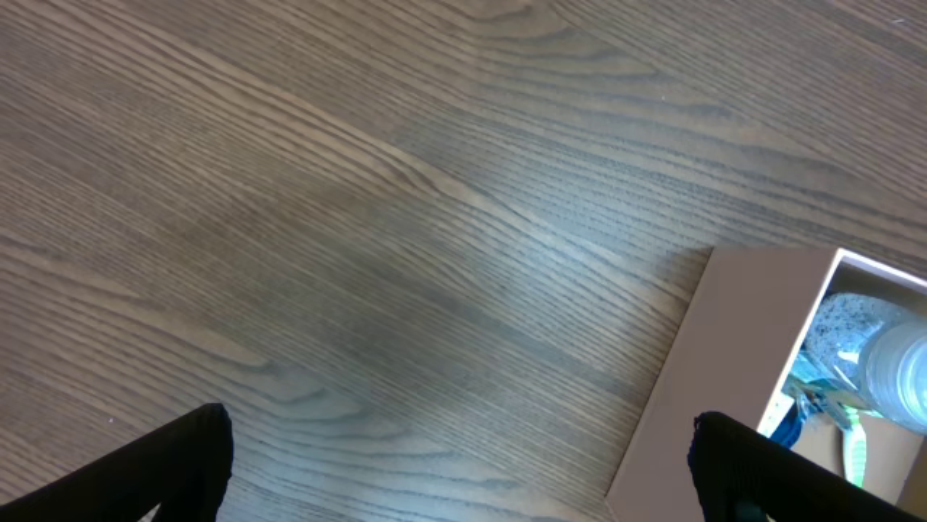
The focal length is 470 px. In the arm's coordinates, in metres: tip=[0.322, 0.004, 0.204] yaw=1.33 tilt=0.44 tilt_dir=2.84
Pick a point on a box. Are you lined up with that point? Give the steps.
Box: at (764, 284)
Where the gripper would land: (454, 309)
Offset right in the image: about 0.159 m
Offset up in the image: about 0.023 m
Image right, in the arm's axes = (cos(yaw), sin(yaw)) = (cos(1.33), sin(1.33)) = (0.238, 0.971)
Image up, in the arm's axes = (-sin(yaw), cos(yaw)) = (-0.971, 0.238)
Move = offset right * image right + offset up * image up = 0.159 * (0.238, 0.971) + 0.023 * (-0.971, 0.238) = (0.016, 0.160) m
Goal = tip + move = (0.322, 0.004) + (0.016, 0.160) = (0.338, 0.164) m
Distance to move = sqrt(0.016^2 + 0.160^2) = 0.161 m
Lined up (within 0.02 m)? 0.161 >= 0.02, so no
